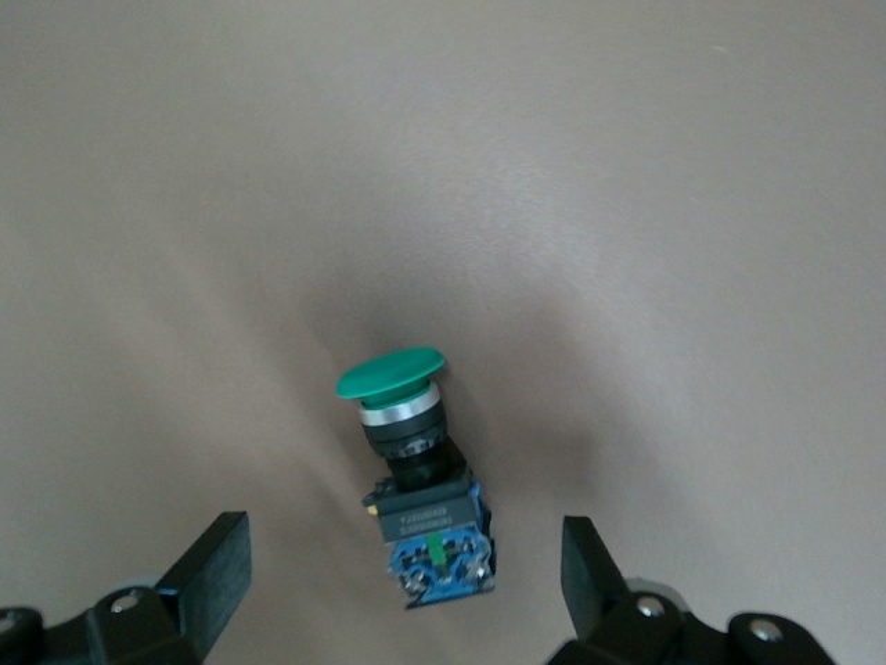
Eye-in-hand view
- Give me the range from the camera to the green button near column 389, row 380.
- 17cm
